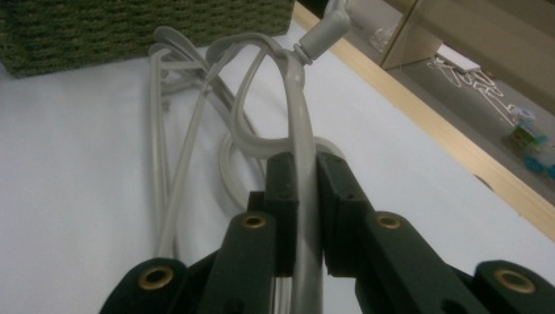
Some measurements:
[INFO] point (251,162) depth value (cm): 29.7
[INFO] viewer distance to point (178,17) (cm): 35.9
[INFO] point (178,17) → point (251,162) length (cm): 21.6
